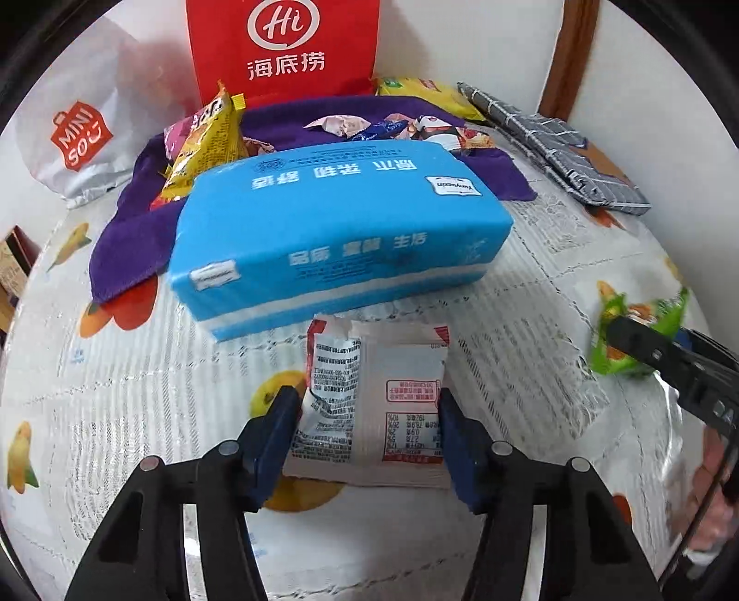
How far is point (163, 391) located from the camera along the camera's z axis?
0.12 m

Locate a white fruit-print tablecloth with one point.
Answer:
(116,370)

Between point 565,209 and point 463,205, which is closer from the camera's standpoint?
point 463,205

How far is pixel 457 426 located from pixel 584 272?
0.620ft

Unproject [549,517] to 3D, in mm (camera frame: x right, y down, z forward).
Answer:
(52, 55, 52)

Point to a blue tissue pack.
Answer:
[342,241]

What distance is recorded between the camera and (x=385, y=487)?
0.10 m

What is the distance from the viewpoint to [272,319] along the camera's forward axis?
0.13m

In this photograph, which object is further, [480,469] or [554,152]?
[554,152]

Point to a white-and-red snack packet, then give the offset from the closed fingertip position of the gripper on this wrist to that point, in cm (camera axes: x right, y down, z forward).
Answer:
[374,402], offset (0.4, -0.3, -2.4)

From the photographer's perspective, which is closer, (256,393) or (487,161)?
(256,393)

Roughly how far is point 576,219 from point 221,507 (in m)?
0.34

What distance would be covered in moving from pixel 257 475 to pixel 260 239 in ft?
0.26

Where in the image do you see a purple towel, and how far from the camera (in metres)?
(134,250), 0.139 metres

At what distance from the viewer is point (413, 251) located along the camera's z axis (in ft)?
0.38

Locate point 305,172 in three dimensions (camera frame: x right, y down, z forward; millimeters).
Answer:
(-27, -68, 115)

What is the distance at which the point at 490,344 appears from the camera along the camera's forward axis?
141 millimetres

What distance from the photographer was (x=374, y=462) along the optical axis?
10.1 cm

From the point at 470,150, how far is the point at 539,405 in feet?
0.60

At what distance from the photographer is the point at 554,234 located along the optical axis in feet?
0.66

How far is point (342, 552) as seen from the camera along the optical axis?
84 mm
